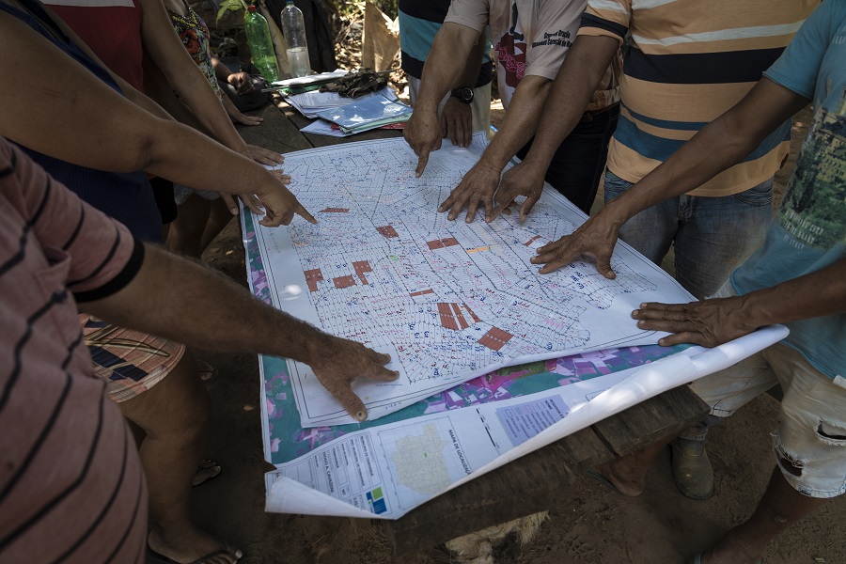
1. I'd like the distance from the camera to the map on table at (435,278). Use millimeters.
About 1016 millimeters from the camera.
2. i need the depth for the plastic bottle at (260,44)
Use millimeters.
Somewhere near 2370 millimeters.
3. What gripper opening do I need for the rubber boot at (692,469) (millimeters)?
Around 98 millimeters, I'd say.
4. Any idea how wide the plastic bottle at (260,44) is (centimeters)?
9.4 centimeters, roughly.
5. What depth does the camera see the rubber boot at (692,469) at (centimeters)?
The rubber boot at (692,469) sits about 145.8 centimeters away.
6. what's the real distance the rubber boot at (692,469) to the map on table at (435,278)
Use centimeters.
Around 93.0 centimeters.
